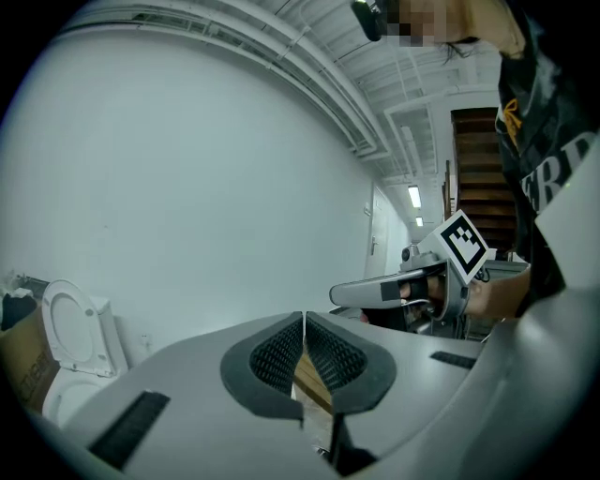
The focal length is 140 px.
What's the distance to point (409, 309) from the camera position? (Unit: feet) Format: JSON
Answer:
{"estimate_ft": 0.4}
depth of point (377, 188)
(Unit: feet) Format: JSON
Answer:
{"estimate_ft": 8.5}
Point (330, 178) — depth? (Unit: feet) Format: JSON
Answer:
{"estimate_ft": 5.2}
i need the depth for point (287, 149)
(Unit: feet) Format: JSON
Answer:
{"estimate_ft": 3.8}
